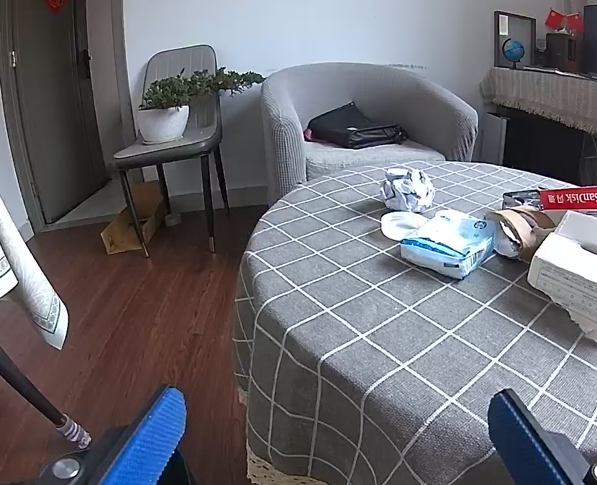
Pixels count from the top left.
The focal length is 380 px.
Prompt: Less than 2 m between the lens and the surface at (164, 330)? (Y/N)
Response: Y.

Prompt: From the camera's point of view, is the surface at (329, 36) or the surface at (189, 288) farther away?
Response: The surface at (329, 36).

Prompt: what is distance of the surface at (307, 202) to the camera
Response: 0.4 m.

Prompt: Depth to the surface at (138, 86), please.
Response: 1.6 m.

